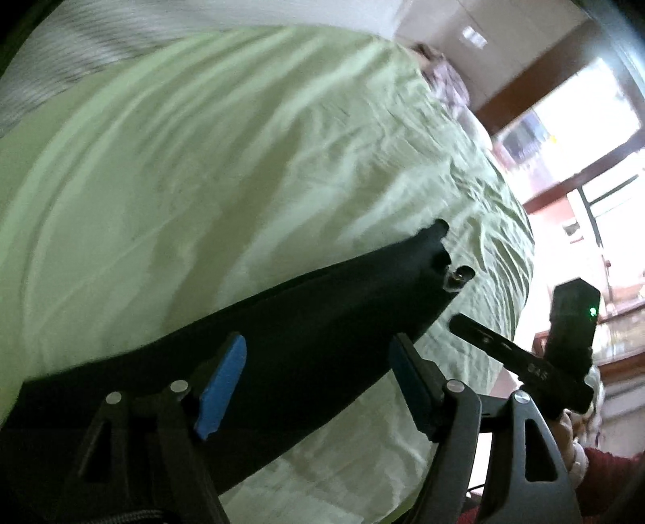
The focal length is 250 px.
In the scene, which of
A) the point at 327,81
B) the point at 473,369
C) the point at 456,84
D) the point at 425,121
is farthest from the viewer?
the point at 456,84

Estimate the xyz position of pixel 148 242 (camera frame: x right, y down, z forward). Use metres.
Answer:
(-0.151, -0.026, 0.187)

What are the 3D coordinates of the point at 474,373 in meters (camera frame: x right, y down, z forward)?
(0.212, 0.139, 0.266)

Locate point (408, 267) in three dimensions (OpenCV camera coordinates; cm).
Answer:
(9.8, -0.3, 25.5)

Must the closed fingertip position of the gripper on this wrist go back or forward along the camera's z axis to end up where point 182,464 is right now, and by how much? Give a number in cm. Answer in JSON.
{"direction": "back", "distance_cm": 8.9}

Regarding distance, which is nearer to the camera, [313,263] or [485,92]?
[313,263]

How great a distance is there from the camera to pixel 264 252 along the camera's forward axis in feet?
0.715

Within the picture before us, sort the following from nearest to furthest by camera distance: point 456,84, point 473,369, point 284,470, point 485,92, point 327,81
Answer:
point 284,470
point 473,369
point 327,81
point 456,84
point 485,92

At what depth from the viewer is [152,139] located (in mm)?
211

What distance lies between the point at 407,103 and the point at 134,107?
48.2cm

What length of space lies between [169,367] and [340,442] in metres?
0.175

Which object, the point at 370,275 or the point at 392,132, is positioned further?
the point at 392,132

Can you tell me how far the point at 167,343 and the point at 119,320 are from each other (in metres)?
0.062

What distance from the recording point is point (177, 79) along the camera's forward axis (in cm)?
22.6

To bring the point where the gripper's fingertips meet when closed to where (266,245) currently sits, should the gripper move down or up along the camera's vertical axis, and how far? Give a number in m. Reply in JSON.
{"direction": "up", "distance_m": 0.057}

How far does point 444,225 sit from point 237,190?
0.274 m

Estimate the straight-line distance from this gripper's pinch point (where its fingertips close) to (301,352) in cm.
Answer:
7.5

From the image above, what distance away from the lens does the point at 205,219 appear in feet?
0.691

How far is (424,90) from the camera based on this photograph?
17.97 inches

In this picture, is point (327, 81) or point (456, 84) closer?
point (327, 81)

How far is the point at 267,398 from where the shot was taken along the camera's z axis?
17.7 cm

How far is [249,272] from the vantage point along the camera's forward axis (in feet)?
0.686

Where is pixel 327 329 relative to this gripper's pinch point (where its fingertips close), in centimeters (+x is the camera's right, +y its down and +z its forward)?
(0.9, 1.5, 7.8)

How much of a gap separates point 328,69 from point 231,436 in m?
0.515

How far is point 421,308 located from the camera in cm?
25.0

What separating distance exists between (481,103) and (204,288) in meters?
2.101

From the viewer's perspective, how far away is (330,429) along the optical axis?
20.7 cm
